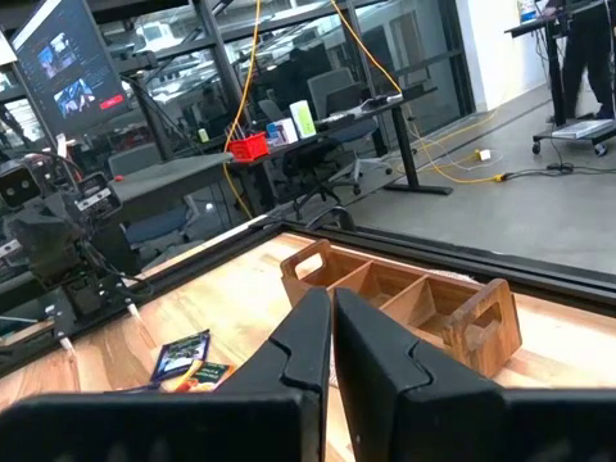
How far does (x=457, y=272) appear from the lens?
1.540 ft

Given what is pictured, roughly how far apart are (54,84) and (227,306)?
1050 millimetres

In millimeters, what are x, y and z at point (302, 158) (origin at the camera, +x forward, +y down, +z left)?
(3754, -652, 55)

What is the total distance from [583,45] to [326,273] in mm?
3606

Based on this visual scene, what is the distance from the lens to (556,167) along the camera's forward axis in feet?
9.609

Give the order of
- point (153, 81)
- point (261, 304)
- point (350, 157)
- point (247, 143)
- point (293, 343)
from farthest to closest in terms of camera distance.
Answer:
point (350, 157) → point (153, 81) → point (247, 143) → point (261, 304) → point (293, 343)

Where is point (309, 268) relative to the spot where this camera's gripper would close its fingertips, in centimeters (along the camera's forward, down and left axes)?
(44.7, 3.2, 0.5)

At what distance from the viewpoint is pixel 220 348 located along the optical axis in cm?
48.8

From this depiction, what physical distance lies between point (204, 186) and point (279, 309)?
0.658 m

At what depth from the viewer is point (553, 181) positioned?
279.3cm

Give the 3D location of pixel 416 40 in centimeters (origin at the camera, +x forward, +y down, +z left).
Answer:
(458.9, -209.4, -118.8)

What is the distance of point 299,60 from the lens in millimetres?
3701

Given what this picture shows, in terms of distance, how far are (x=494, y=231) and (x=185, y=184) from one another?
6.297ft

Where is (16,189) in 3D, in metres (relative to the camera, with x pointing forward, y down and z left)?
(0.487, -0.050, 0.352)

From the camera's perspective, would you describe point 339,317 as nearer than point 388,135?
Yes

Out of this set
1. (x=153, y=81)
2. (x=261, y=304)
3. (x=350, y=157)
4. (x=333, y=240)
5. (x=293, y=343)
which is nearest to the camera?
(x=293, y=343)

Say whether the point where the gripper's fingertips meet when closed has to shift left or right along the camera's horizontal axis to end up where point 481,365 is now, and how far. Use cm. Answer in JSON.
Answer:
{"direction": "right", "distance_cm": 12.4}

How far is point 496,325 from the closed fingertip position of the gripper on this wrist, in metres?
0.256

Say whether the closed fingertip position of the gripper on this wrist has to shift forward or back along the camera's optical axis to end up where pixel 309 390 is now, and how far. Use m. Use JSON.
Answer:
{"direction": "back", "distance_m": 0.053}

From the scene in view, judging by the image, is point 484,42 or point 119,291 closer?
point 119,291

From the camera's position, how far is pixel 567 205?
2397 mm

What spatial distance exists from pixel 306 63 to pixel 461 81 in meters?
2.205

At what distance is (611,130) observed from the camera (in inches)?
118.27

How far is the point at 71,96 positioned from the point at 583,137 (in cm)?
325.9

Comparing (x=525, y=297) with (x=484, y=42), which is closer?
(x=525, y=297)

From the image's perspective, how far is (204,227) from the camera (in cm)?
374.6

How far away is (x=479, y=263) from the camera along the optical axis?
0.456 m
